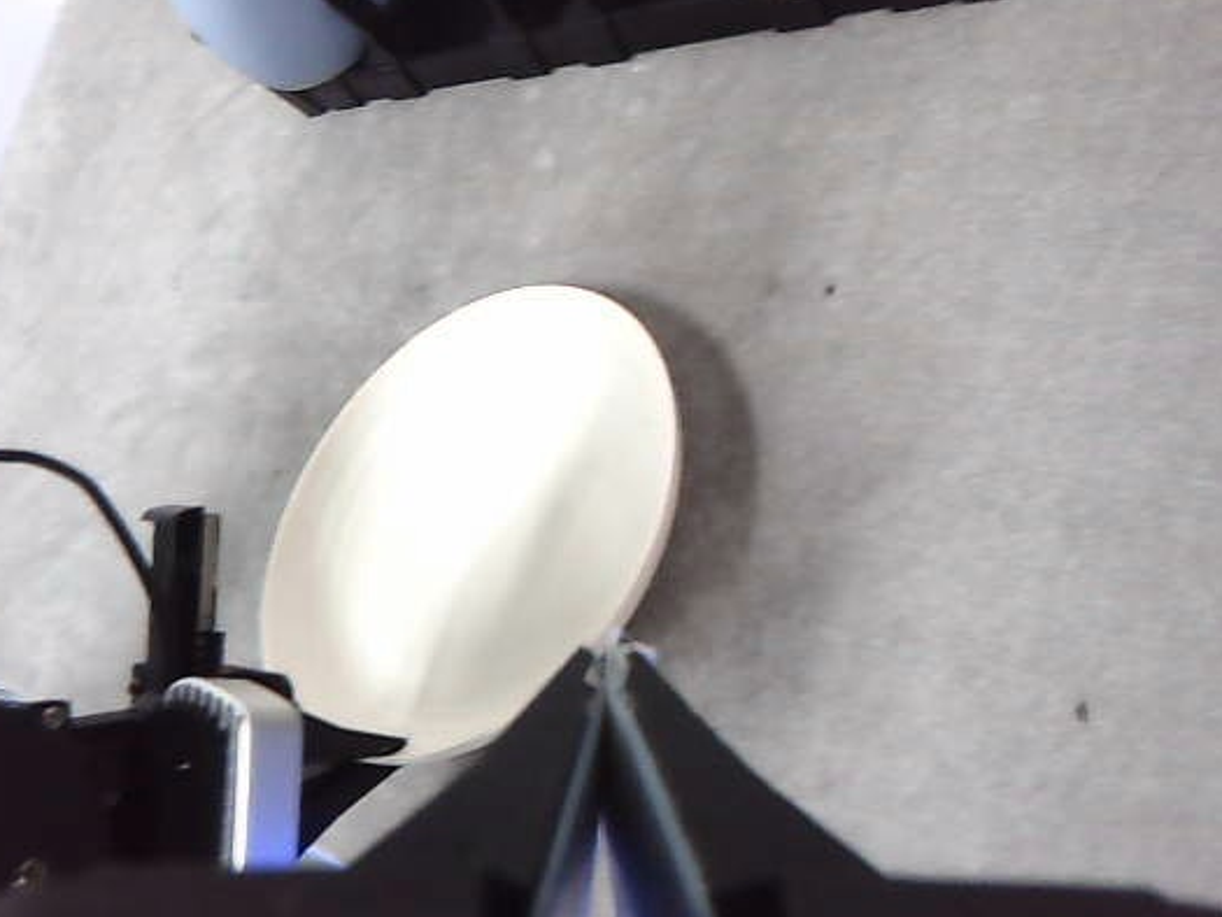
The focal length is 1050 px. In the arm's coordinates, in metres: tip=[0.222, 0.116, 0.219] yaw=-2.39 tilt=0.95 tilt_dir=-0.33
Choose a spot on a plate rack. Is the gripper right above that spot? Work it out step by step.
Plate rack: at (624, 17)
Where the gripper would land: (1032, 825)
Offset right in the picture: about -0.108 m
Offset up in the picture: about 0.332 m
Picture right, in the arm's axes = (cos(yaw), sin(yaw)) = (cos(-2.39), sin(-2.39)) = (-0.731, -0.683)
Picture up, in the arm's axes = (-sin(yaw), cos(yaw)) = (0.683, -0.731)
Move = offset right * picture right + offset up * picture up = -0.108 * (-0.731, -0.683) + 0.332 * (0.683, -0.731) = (0.306, -0.169) m
Target = tip + move = (0.222, 0.116) + (0.306, -0.169) = (0.528, -0.053) m
Length of the move = sqrt(0.306^2 + (-0.169)^2) = 0.350 m
Lined up (within 0.02 m)? 0.350 >= 0.02, so no
